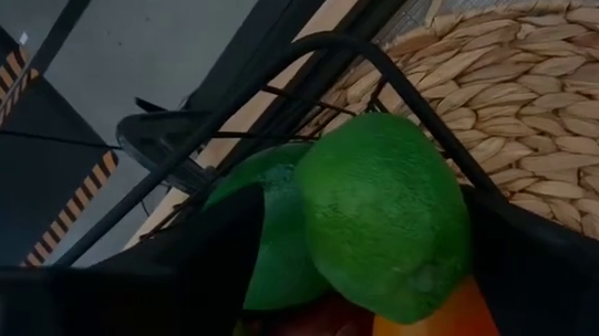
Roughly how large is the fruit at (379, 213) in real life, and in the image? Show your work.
Real size ≈ 5.2 cm
Endpoints: (325, 135), (441, 302)
Apparent size = √((441 - 325)² + (302 - 135)²) = 203 px
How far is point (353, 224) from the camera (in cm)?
8.5
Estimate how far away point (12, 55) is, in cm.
135.0
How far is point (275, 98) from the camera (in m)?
0.24
